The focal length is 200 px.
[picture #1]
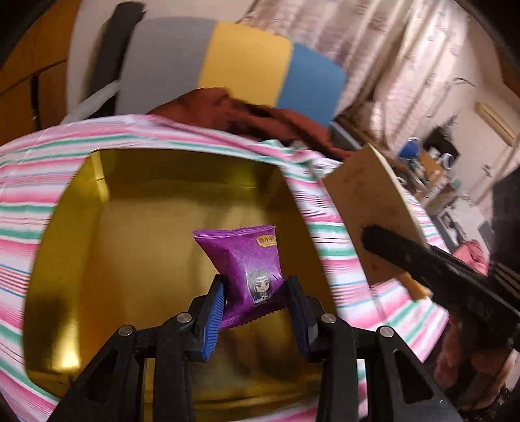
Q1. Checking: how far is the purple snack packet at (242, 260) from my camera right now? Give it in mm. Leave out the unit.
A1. 114

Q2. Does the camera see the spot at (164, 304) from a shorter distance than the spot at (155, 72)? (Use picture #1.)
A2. Yes

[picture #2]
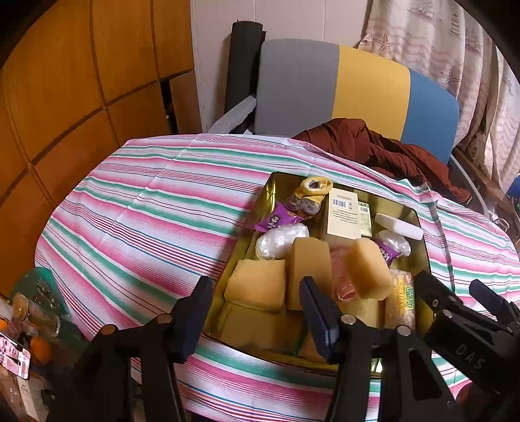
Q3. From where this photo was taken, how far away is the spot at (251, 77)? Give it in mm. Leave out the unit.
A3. 842

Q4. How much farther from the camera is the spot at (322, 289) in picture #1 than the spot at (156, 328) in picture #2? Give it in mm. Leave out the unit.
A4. 108

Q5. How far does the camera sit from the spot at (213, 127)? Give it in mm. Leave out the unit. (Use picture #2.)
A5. 623

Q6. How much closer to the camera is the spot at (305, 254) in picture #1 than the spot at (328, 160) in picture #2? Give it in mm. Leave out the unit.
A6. 240

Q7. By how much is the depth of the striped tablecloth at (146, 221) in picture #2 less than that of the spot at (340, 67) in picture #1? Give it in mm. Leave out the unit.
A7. 469

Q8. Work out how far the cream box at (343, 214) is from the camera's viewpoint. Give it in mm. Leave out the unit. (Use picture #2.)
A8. 265

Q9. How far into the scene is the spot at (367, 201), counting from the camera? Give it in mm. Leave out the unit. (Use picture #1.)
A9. 127

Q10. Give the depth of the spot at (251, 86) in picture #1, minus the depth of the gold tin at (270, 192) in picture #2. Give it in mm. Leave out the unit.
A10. 414

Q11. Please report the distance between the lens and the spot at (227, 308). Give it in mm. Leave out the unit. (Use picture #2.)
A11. 235

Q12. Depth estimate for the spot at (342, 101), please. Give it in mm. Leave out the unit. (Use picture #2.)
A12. 735

